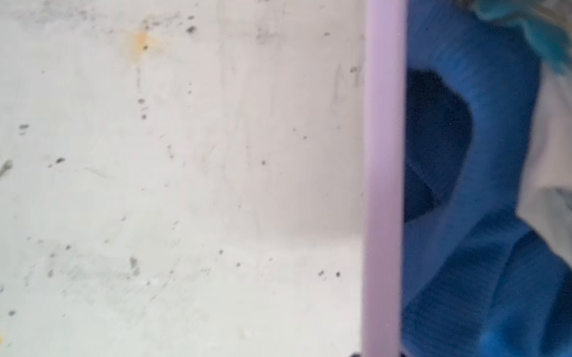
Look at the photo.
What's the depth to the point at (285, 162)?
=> 142 mm.
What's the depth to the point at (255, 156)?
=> 143 mm.
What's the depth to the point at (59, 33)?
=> 146 mm.
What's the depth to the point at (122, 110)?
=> 146 mm.
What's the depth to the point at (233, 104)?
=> 142 mm.
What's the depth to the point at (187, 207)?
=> 147 mm.
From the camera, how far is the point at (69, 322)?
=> 154 mm.
